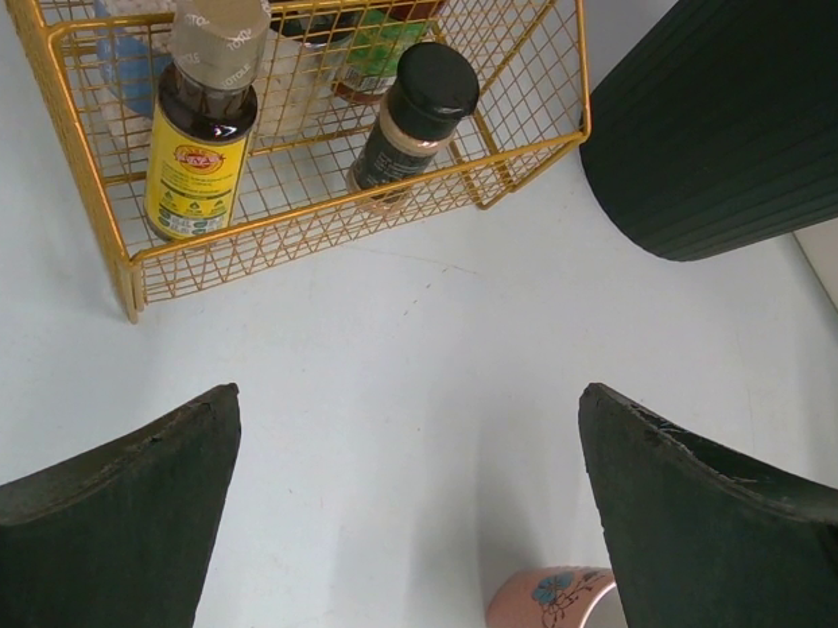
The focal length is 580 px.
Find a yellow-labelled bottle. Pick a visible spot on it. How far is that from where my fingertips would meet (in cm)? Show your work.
Where the fingertips would meet: pixel (408, 398), depth ≈ 14.9 cm
Yellow-labelled bottle: pixel (206, 95), depth ≈ 20.4 cm
Ahead = object depth - fingertip depth = 20.4 - 14.9 = 5.5 cm
Right of the fingertips ≈ -7.2 cm
Down from the fingertips ≈ -10.0 cm
Distance = √(ahead² + right² + down²) = √(5.5² + (-7.2)² + (-10.0)²) = 13.5 cm
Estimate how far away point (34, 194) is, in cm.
31.9
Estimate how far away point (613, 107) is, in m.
0.453
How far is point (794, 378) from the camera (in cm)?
53.1
